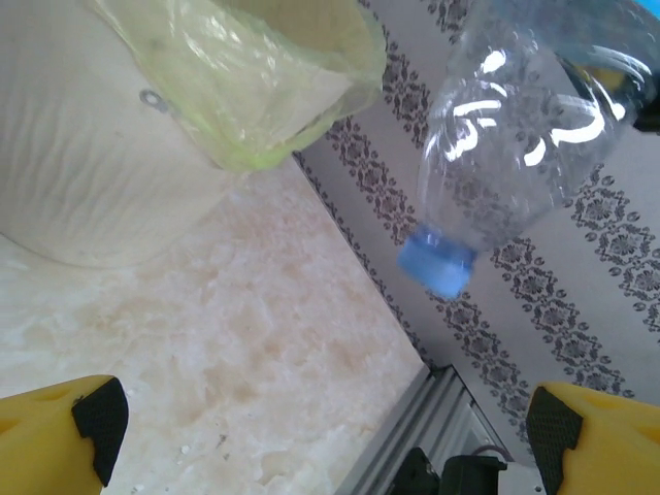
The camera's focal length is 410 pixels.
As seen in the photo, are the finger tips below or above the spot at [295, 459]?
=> The finger tips appear above the spot at [295, 459] in the photo.
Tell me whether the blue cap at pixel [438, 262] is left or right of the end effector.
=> Confirmed: right.
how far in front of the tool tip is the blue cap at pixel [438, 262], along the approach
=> Roughly 0.081 m ahead of the tips.
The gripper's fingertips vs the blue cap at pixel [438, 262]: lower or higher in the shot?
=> The gripper's fingertips are lower in the shot.
